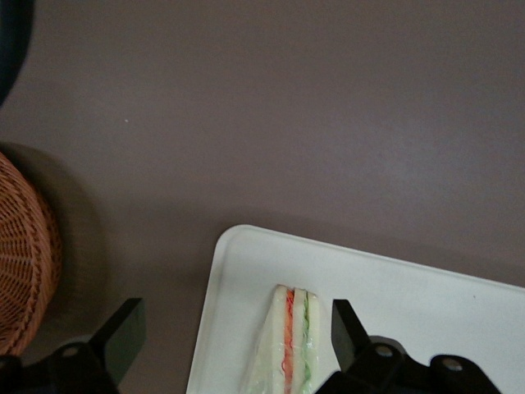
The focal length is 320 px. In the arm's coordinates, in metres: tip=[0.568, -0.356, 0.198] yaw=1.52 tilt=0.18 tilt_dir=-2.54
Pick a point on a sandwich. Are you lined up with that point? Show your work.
Sandwich: pixel (286, 349)
Going straight down, the gripper lands at: (272, 244)
Gap right in the picture ≈ 0.015 m
Gap up in the picture ≈ -0.116 m
Picture right, in the arm's axes = (cos(yaw), sin(yaw)) = (cos(1.52), sin(1.52)) = (0.051, 0.999)
Picture up, in the arm's axes = (-sin(yaw), cos(yaw)) = (-0.999, 0.051)
Move = gap right × picture right + gap up × picture up = 0.015 × (0.051, 0.999) + (-0.116) × (-0.999, 0.051) = (0.117, 0.009) m
Goal = tip + move = (0.568, -0.356) + (0.117, 0.009) = (0.685, -0.347) m
Distance to move = √(0.117² + 0.009²) = 0.117 m
Lined up (within 0.02 m)? 0.117 ≥ 0.02, so no
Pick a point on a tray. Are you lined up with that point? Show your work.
Tray: pixel (409, 295)
Going straight down, the gripper lands at: (272, 244)
Gap right in the picture ≈ 0.148 m
Gap up in the picture ≈ -0.055 m
Picture right, in the arm's axes = (cos(yaw), sin(yaw)) = (cos(1.52), sin(1.52)) = (0.051, 0.999)
Picture up, in the arm's axes = (-sin(yaw), cos(yaw)) = (-0.999, 0.051)
Move = gap right × picture right + gap up × picture up = 0.148 × (0.051, 0.999) + (-0.055) × (-0.999, 0.051) = (0.062, 0.145) m
Goal = tip + move = (0.568, -0.356) + (0.062, 0.145) = (0.630, -0.211) m
Distance to move = √(0.062² + 0.145²) = 0.158 m
Lined up (within 0.02 m)? 0.158 ≥ 0.02, so no
